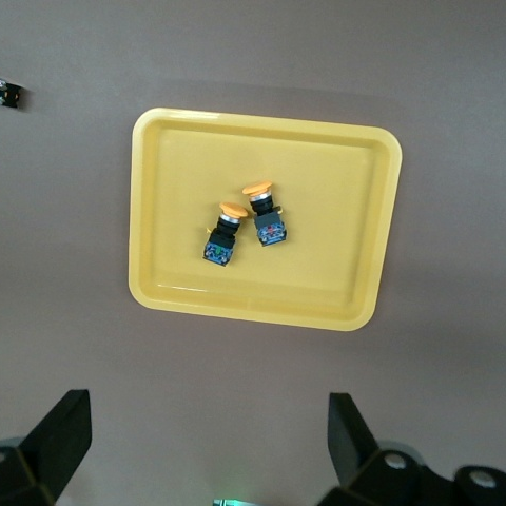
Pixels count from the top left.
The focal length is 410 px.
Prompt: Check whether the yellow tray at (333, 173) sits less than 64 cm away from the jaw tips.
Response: yep

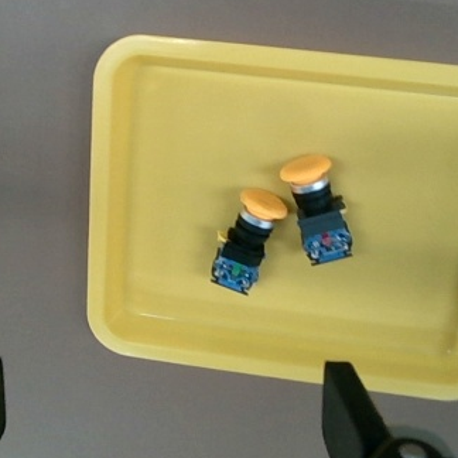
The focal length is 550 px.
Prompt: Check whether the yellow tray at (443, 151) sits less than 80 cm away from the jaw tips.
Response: yep

